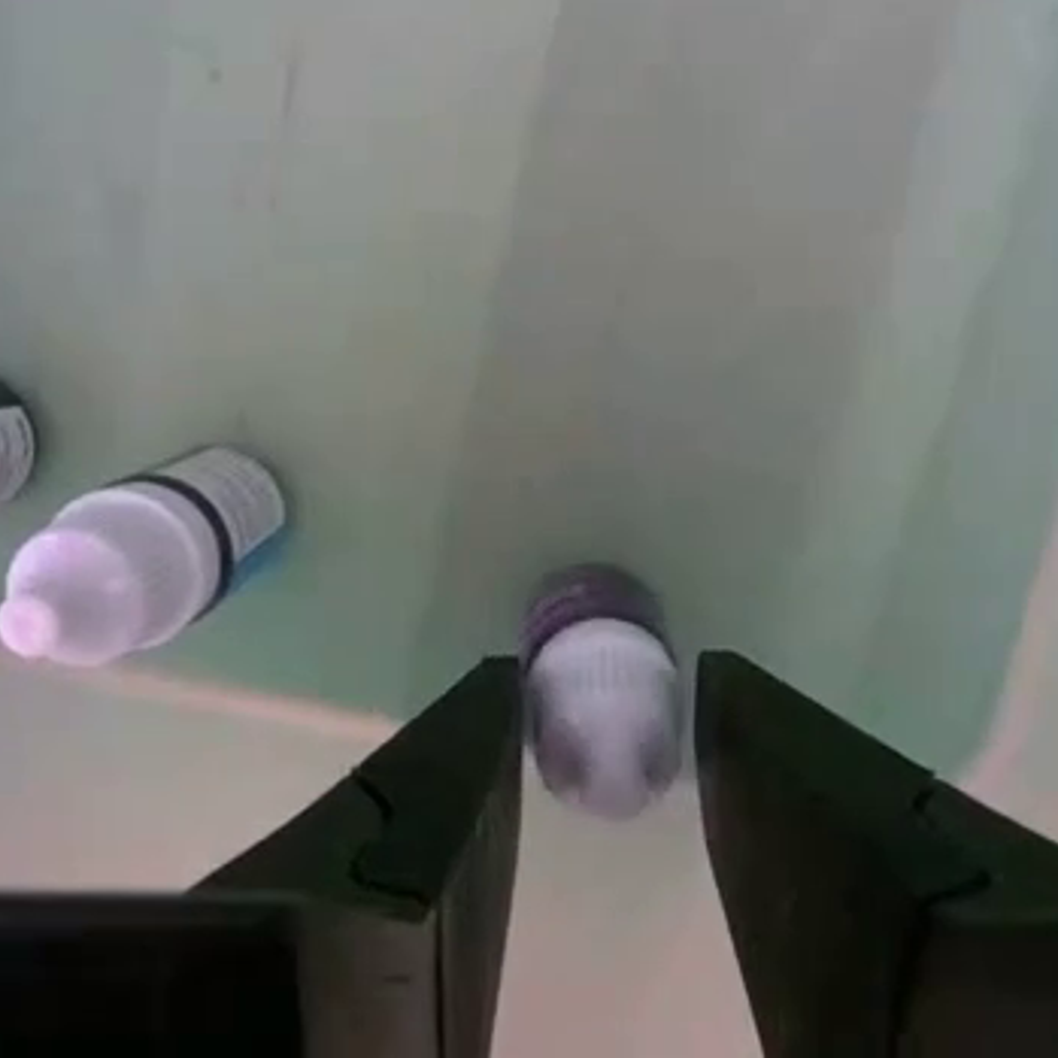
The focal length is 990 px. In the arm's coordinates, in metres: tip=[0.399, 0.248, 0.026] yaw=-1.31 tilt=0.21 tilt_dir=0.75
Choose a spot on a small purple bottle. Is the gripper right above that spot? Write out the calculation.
Small purple bottle: at (601, 677)
Where the gripper would land: (617, 692)
Offset right in the picture ≈ -0.002 m
Offset up in the picture ≈ 0.006 m
Picture right, in the arm's axes = (cos(yaw), sin(yaw)) = (cos(-1.31), sin(-1.31)) = (0.258, -0.966)
Picture up, in the arm's axes = (-sin(yaw), cos(yaw)) = (0.966, 0.258)
Move = offset right · picture right + offset up · picture up = -0.002 · (0.258, -0.966) + 0.006 · (0.966, 0.258) = (0.005, 0.003) m
Goal = tip + move = (0.399, 0.248) + (0.005, 0.003) = (0.404, 0.251) m
Distance to move = √(0.005² + 0.003²) = 0.006 m
Lined up (within 0.02 m)? 0.006 < 0.02, so yes
